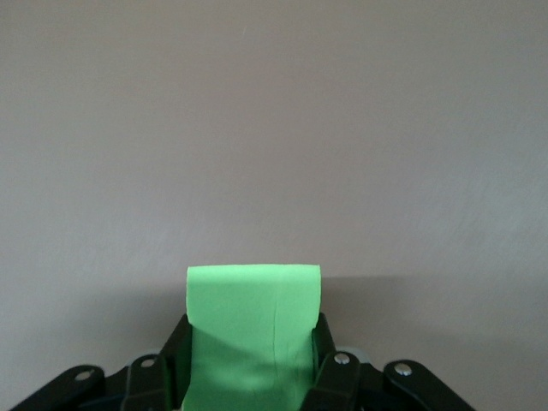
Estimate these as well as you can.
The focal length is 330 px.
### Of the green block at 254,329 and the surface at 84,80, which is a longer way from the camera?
surface at 84,80

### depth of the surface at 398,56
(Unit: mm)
228

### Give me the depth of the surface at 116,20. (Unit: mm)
303

